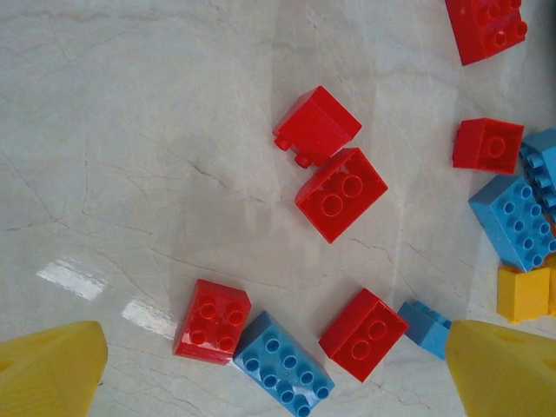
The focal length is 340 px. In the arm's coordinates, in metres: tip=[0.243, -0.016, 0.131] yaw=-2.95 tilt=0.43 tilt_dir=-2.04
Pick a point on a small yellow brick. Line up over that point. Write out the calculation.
Small yellow brick: at (524, 293)
Spot straight below the gripper: (221, 247)
Gap right in the picture ~ 0.215 m
Gap up in the picture ~ -0.046 m
Picture right, in the arm's axes = (cos(yaw), sin(yaw)) = (cos(-2.95), sin(-2.95)) = (-0.982, -0.190)
Picture up, in the arm's axes = (-sin(yaw), cos(yaw)) = (0.190, -0.982)
Move = gap right * picture right + gap up * picture up = 0.215 * (-0.982, -0.190) + (-0.046) * (0.190, -0.982) = (-0.220, 0.004) m
New position = tip + move = (0.243, -0.016) + (-0.220, 0.004) = (0.023, -0.012) m
Distance to move = sqrt((-0.220)**2 + 0.004**2) = 0.220 m
Lined up before moving (within 0.02 m)? 0.220 >= 0.02, so no
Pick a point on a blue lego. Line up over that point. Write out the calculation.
Blue lego: at (269, 355)
Spot straight below the gripper: (221, 247)
Gap right in the picture ~ 0.024 m
Gap up in the picture ~ -0.064 m
Picture right, in the arm's axes = (cos(yaw), sin(yaw)) = (cos(-2.95), sin(-2.95)) = (-0.982, -0.190)
Picture up, in the arm's axes = (-sin(yaw), cos(yaw)) = (0.190, -0.982)
Move = gap right * picture right + gap up * picture up = 0.024 * (-0.982, -0.190) + (-0.064) * (0.190, -0.982) = (-0.036, 0.058) m
New position = tip + move = (0.243, -0.016) + (-0.036, 0.058) = (0.207, 0.042) m
Distance to move = sqrt((-0.036)**2 + 0.058**2) = 0.068 m
Lined up before moving (within 0.02 m)? 0.068 >= 0.02, so no
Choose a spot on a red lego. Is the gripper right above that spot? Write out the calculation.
Red lego: at (366, 330)
Spot straight below the gripper: (221, 247)
Gap right in the picture ~ 0.085 m
Gap up in the picture ~ -0.054 m
Picture right, in the arm's axes = (cos(yaw), sin(yaw)) = (cos(-2.95), sin(-2.95)) = (-0.982, -0.190)
Picture up, in the arm's axes = (-sin(yaw), cos(yaw)) = (0.190, -0.982)
Move = gap right * picture right + gap up * picture up = 0.085 * (-0.982, -0.190) + (-0.054) * (0.190, -0.982) = (-0.094, 0.037) m
New position = tip + move = (0.243, -0.016) + (-0.094, 0.037) = (0.149, 0.021) m
Distance to move = sqrt((-0.094)**2 + 0.037**2) = 0.101 m
Lined up (within 0.02 m)? 0.101 >= 0.02, so no
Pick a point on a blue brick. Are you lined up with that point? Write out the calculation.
Blue brick: at (429, 327)
Spot straight below the gripper: (221, 247)
Gap right in the picture ~ 0.124 m
Gap up in the picture ~ -0.054 m
Picture right, in the arm's axes = (cos(yaw), sin(yaw)) = (cos(-2.95), sin(-2.95)) = (-0.982, -0.190)
Picture up, in the arm's axes = (-sin(yaw), cos(yaw)) = (0.190, -0.982)
Move = gap right * picture right + gap up * picture up = 0.124 * (-0.982, -0.190) + (-0.054) * (0.190, -0.982) = (-0.132, 0.029) m
New position = tip + move = (0.243, -0.016) + (-0.132, 0.029) = (0.111, 0.013) m
Distance to move = sqrt((-0.132)**2 + 0.029**2) = 0.135 m
Lined up (within 0.02 m)? 0.135 >= 0.02, so no
